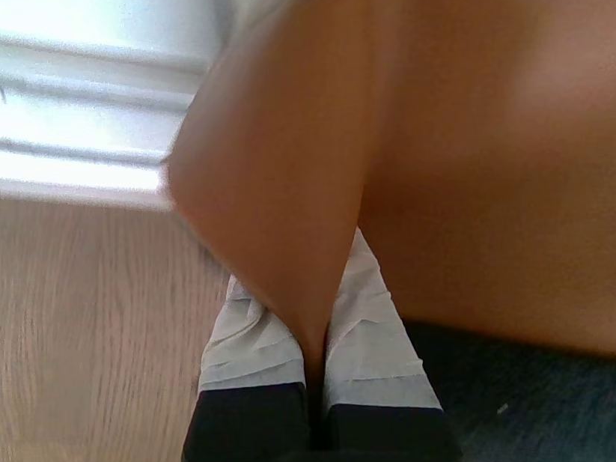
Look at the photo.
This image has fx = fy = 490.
> What's the depth to point x=160, y=262 (cm)? Leave out the unit.
42.9
> Distance between point x=160, y=262 and point x=117, y=19 please
(in cm) Leave out the unit.
20.5
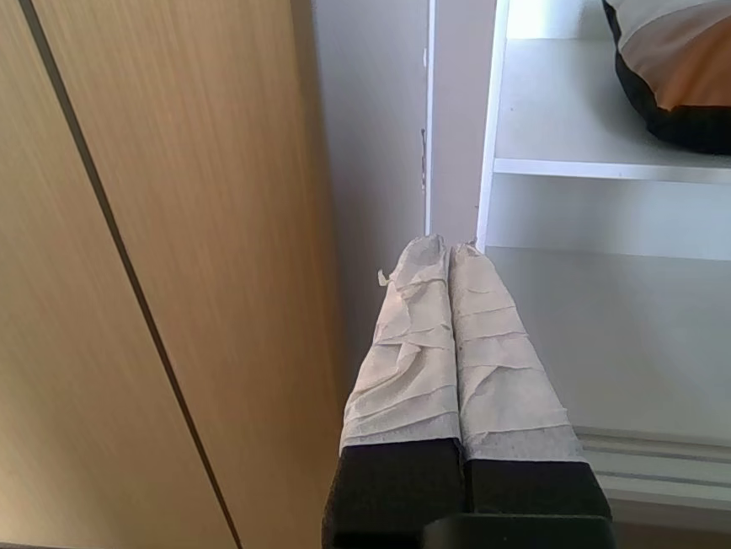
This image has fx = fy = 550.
> What's the depth to point x=361, y=52 (cm)? Leave out the unit.
43.2
> Distance between point x=282, y=119 and point x=664, y=439 please
(in cm) Leave out the unit.
78.4
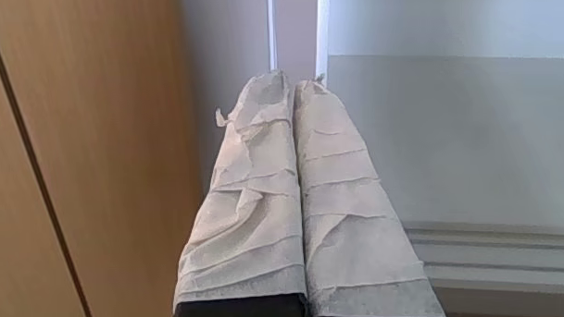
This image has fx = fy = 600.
> What's the depth to point x=470, y=50 (cm)? Leave out the unit.
127.2
> Distance between point x=531, y=34 and point x=470, y=50 please
(in cm) Leave out the unit.
11.9
